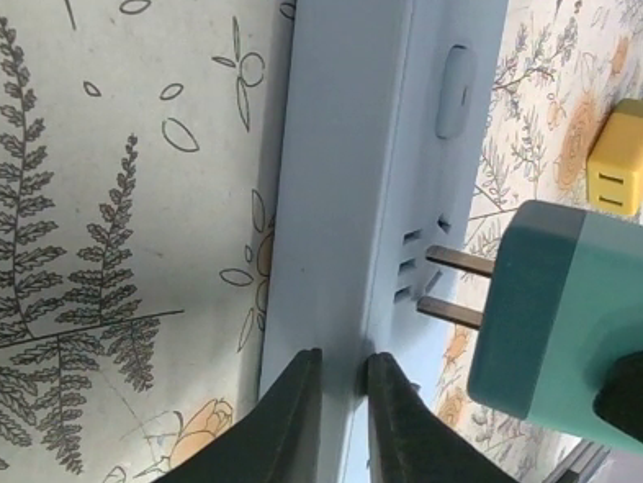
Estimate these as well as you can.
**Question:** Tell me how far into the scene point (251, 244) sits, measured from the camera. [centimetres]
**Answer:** 15.0 cm

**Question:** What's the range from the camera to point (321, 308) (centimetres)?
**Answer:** 14.6 cm

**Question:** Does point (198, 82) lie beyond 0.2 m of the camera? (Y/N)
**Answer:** N

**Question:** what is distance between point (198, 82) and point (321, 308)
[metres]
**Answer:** 0.051 m

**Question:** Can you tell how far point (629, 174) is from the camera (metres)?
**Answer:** 0.333 m

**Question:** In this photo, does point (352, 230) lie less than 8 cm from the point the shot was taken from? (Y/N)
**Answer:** N

